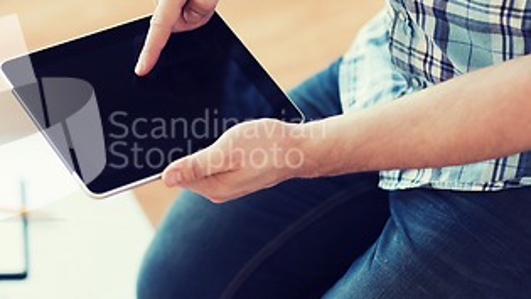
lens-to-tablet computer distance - 1.67 m.
